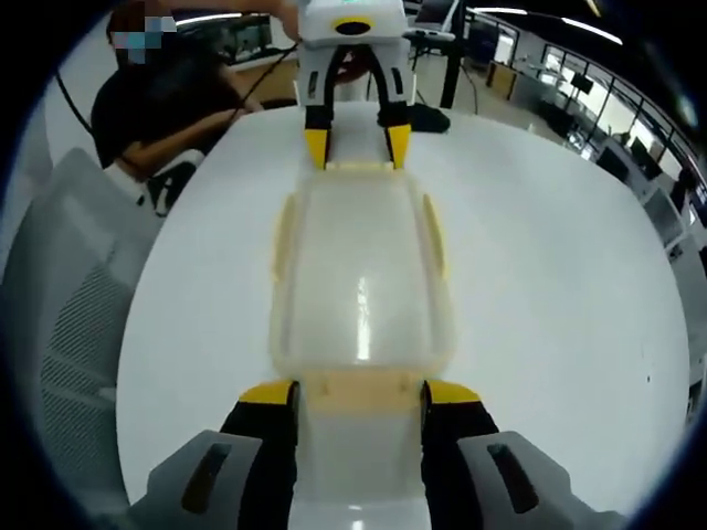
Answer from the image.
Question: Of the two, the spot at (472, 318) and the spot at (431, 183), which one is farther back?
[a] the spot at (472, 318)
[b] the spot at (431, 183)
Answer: b

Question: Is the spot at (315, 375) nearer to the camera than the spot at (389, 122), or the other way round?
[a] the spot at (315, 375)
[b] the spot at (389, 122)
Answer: a

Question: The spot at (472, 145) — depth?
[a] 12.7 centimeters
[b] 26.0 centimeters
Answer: b

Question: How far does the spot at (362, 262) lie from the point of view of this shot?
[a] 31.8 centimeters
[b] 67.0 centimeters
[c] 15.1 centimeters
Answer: c

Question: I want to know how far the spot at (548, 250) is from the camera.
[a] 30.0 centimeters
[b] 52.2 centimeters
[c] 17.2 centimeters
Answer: c

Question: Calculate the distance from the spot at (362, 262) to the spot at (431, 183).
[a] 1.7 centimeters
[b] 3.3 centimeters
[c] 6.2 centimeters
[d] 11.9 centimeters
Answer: d

